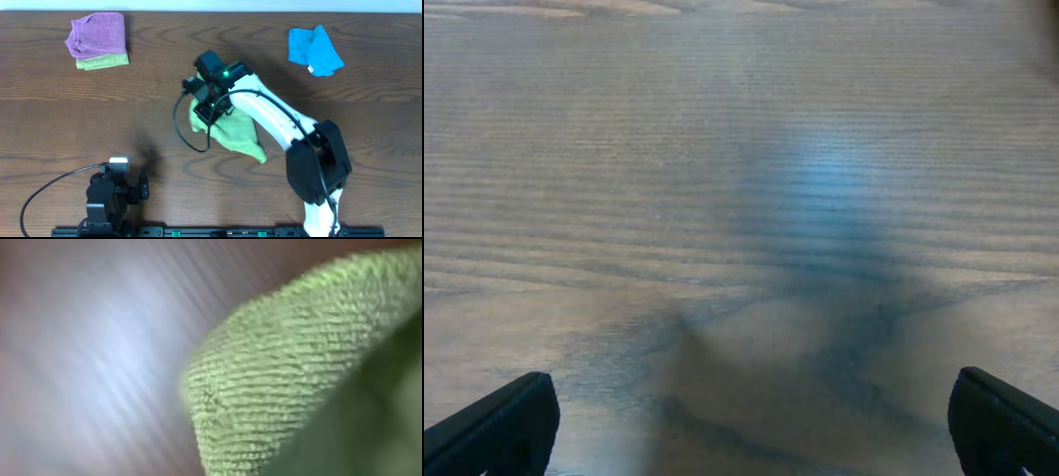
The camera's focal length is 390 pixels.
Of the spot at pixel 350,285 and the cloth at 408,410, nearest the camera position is the spot at pixel 350,285.
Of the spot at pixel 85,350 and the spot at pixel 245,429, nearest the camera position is the spot at pixel 245,429.
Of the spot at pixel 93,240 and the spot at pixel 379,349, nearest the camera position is the spot at pixel 379,349.
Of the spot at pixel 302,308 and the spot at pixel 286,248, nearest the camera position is the spot at pixel 302,308.
